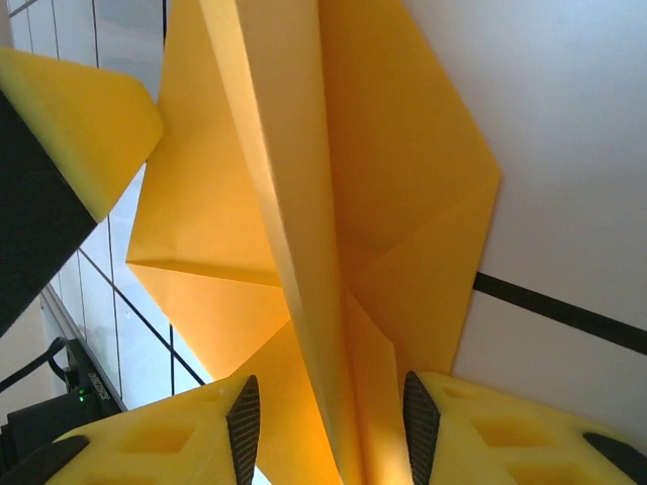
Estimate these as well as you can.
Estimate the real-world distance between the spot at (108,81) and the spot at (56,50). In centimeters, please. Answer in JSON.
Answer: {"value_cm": 29.6}
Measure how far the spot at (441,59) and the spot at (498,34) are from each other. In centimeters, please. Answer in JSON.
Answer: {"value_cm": 1.2}
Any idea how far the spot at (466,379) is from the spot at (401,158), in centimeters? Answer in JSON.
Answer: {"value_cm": 5.1}
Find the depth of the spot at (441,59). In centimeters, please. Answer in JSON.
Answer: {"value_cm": 8.2}
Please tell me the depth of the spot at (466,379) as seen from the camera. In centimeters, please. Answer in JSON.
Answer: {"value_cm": 8.9}
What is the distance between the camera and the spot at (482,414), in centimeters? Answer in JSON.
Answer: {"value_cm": 7.0}
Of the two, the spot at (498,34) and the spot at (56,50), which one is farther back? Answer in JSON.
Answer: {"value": "spot at (56,50)"}
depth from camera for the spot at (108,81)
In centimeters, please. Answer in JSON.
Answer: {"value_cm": 9.1}
